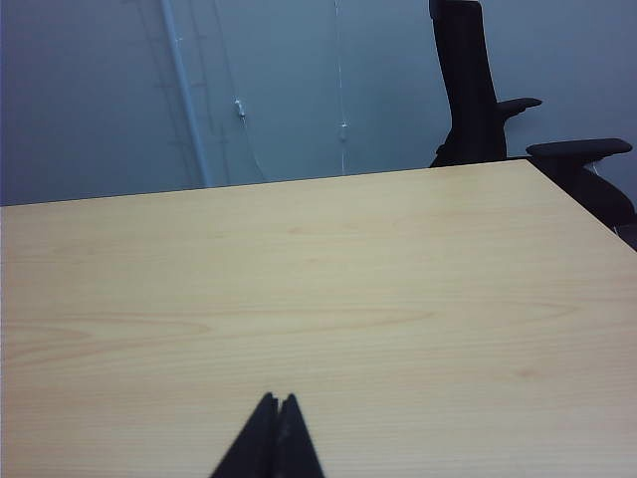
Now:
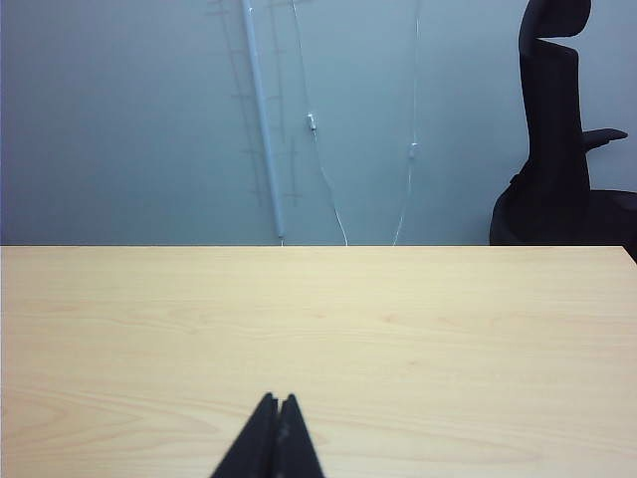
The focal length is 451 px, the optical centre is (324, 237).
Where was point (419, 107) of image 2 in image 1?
[346, 88]
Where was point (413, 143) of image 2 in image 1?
[343, 125]
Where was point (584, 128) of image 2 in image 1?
[499, 99]
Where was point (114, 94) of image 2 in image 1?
[27, 88]
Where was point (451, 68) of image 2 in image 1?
[373, 47]
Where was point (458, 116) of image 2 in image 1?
[384, 95]
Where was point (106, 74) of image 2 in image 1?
[17, 68]
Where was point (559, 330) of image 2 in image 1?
[463, 222]
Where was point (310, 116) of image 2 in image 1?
[237, 102]
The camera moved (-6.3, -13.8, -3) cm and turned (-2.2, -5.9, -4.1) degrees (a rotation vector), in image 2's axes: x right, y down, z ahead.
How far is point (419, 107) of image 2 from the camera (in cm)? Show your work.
Match in image 1: (346, 88)
Lens distortion: small
With the camera's turn undone = (346, 88) rotated by (2.2, 5.9, 4.1) degrees = (405, 70)
Disparity in y = 70 - 107 = -37 px
Pixels from centre = 70 - 237 = -167 px
Depth = (focal length × move down - pixels from centre × move ahead) / disparity = (451 × (-13.8) - (-167) × (-3)) / (-37) = (-6223.8 - 501) / (-37) = -6724.8 / (-37) = 181.8 cm
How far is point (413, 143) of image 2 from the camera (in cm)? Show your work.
Match in image 1: (343, 125)
Lens distortion: small
With the camera's turn undone = (343, 125) rotated by (2.2, 5.9, 4.1) degrees = (399, 108)
Disparity in y = 108 - 143 = -35 px
Pixels from centre = 108 - 237 = -129 px
Depth = (focal length × move down - pixels from centre × move ahead) / disparity = (451 × (-13.8) - (-129) × (-3)) / (-35) = (-6223.8 - 387) / (-35) = -6610.8 / (-35) = 188.9 cm
